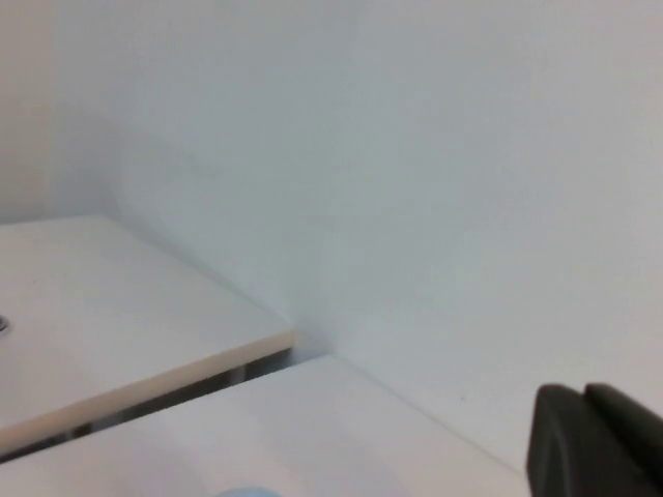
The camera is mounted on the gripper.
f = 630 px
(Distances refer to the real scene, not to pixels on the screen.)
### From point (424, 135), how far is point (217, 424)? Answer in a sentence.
Measured point to point, point (424, 135) and point (217, 424) are 37.8 cm apart.

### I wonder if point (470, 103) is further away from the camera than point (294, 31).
No

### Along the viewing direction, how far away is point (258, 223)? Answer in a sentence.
In this image, the depth of point (258, 223) is roughly 89.2 cm.

